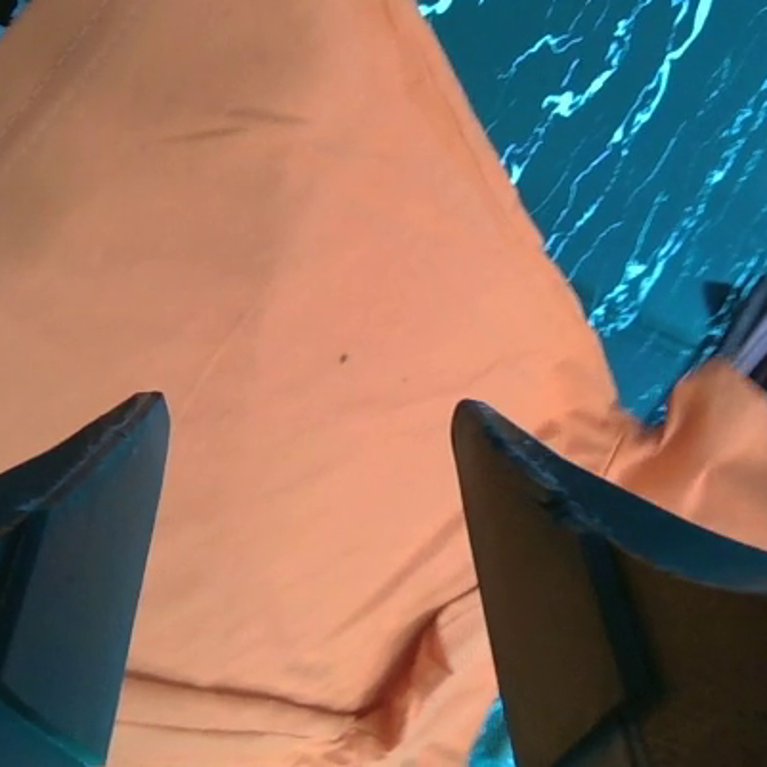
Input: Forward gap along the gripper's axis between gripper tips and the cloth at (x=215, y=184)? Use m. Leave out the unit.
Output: 0.073
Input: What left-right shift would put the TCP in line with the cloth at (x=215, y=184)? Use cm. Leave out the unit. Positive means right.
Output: -2.6
